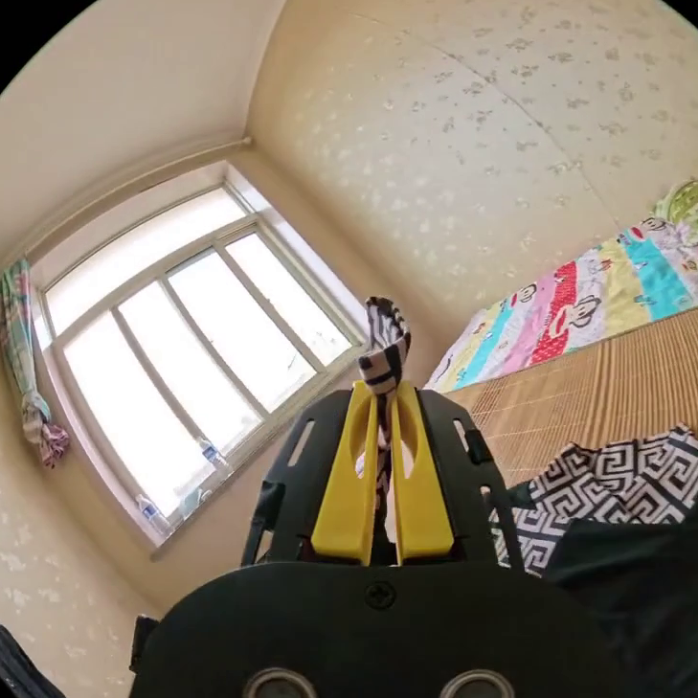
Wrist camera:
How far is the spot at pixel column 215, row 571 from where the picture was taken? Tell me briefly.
Depth: 0.95 m.
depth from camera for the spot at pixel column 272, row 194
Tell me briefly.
The camera is 1.82 m from the spot at pixel column 272, row 194.
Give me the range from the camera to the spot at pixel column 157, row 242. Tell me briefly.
Around 1.67 m.
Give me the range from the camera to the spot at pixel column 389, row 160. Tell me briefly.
Roughly 1.33 m.
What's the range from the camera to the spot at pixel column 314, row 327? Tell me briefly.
1.83 m.
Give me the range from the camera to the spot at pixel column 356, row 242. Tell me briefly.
About 1.84 m from the camera.
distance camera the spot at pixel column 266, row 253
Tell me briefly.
About 1.92 m.
